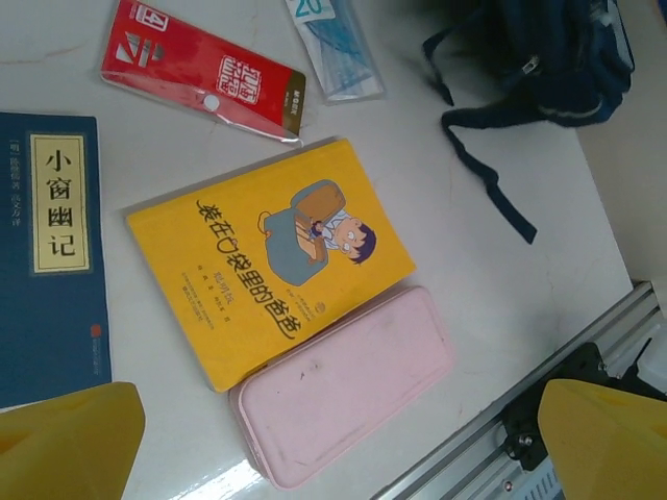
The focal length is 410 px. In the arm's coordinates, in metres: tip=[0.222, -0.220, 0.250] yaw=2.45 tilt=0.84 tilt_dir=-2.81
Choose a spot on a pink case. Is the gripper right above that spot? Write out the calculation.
Pink case: pixel (314, 403)
Where the gripper would land: (175, 368)
Error right in the image ≈ 0.098 m
Error up in the image ≈ -0.028 m
Image right, in the arm's axes = (cos(yaw), sin(yaw)) = (cos(2.45), sin(2.45)) = (-0.770, 0.638)
Image up, in the arm's axes = (-sin(yaw), cos(yaw)) = (-0.638, -0.770)
Move = error right × image right + error up × image up = 0.098 × (-0.770, 0.638) + (-0.028) × (-0.638, -0.770) = (-0.058, 0.084) m
Target = tip + move = (0.222, -0.220) + (-0.058, 0.084) = (0.164, -0.136) m
Distance to move = √((-0.058)² + 0.084²) = 0.102 m
Lined up (within 0.02 m)? 0.102 ≥ 0.02, so no
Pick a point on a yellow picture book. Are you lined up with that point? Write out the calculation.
Yellow picture book: pixel (263, 255)
Where the gripper would land: (175, 368)
Error right in the image ≈ 0.058 m
Error up in the image ≈ 0.085 m
Image right, in the arm's axes = (cos(yaw), sin(yaw)) = (cos(2.45), sin(2.45)) = (-0.770, 0.638)
Image up, in the arm's axes = (-sin(yaw), cos(yaw)) = (-0.638, -0.770)
Move = error right × image right + error up × image up = 0.058 × (-0.770, 0.638) + 0.085 × (-0.638, -0.770) = (-0.099, -0.028) m
Target = tip + move = (0.222, -0.220) + (-0.099, -0.028) = (0.123, -0.248) m
Distance to move = √((-0.099)² + (-0.028)²) = 0.103 m
Lined up (within 0.02 m)? 0.103 ≥ 0.02, so no
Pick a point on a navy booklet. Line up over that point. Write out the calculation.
Navy booklet: pixel (54, 322)
Where the gripper would land: (175, 368)
Error right in the image ≈ -0.076 m
Error up in the image ≈ 0.031 m
Image right, in the arm's axes = (cos(yaw), sin(yaw)) = (cos(2.45), sin(2.45)) = (-0.770, 0.638)
Image up, in the arm's axes = (-sin(yaw), cos(yaw)) = (-0.638, -0.770)
Move = error right × image right + error up × image up = -0.076 × (-0.770, 0.638) + 0.031 × (-0.638, -0.770) = (0.039, -0.072) m
Target = tip + move = (0.222, -0.220) + (0.039, -0.072) = (0.261, -0.292) m
Distance to move = √(0.039² + (-0.072)²) = 0.082 m
Lined up before the move (within 0.02 m)? 0.082 ≥ 0.02, so no
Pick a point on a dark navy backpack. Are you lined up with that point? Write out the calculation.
Dark navy backpack: pixel (564, 52)
Where the gripper would land: (175, 368)
Error right in the image ≈ 0.321 m
Error up in the image ≈ 0.296 m
Image right, in the arm's axes = (cos(yaw), sin(yaw)) = (cos(2.45), sin(2.45)) = (-0.770, 0.638)
Image up, in the arm's axes = (-sin(yaw), cos(yaw)) = (-0.638, -0.770)
Move = error right × image right + error up × image up = 0.321 × (-0.770, 0.638) + 0.296 × (-0.638, -0.770) = (-0.436, -0.023) m
Target = tip + move = (0.222, -0.220) + (-0.436, -0.023) = (-0.214, -0.243) m
Distance to move = √((-0.436)² + (-0.023)²) = 0.437 m
Lined up (within 0.02 m)? 0.437 ≥ 0.02, so no
